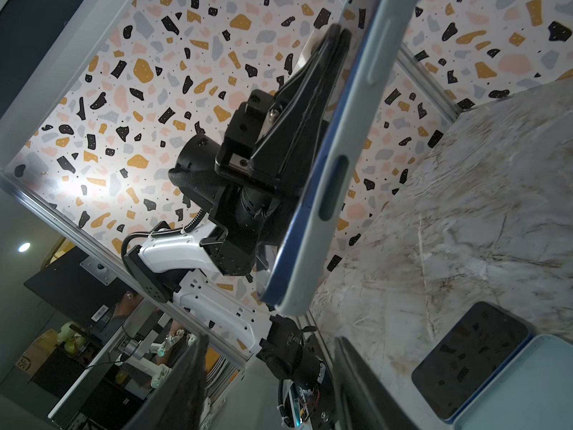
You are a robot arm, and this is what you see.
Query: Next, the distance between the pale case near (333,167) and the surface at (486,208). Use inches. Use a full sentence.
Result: Going straight from the pale case near (333,167) to the surface at (486,208) covers 20.2in.
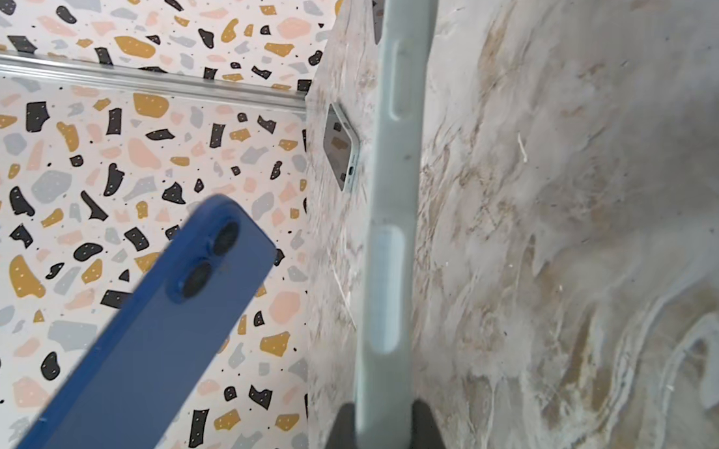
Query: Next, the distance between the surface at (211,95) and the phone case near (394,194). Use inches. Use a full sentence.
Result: Going straight from the surface at (211,95) to the phone case near (394,194) covers 35.9in.
